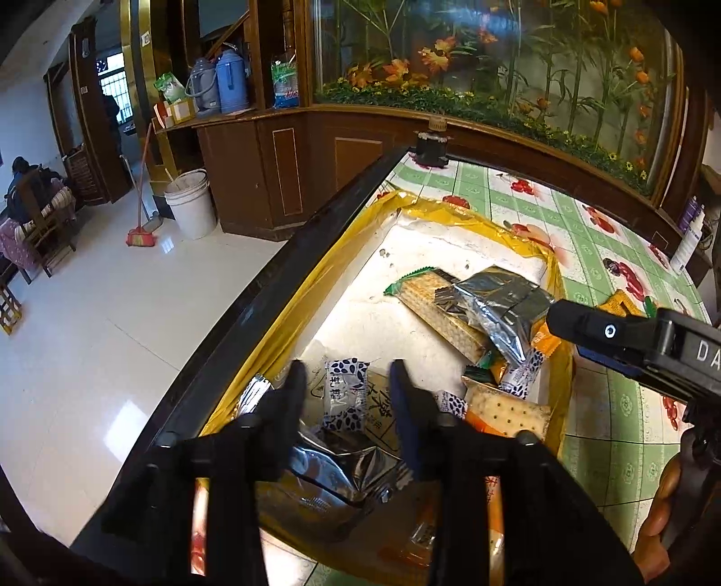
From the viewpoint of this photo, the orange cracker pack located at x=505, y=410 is 13.1cm away.
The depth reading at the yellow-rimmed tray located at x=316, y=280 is 18.6cm.
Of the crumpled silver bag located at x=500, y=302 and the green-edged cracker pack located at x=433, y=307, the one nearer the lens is the crumpled silver bag.
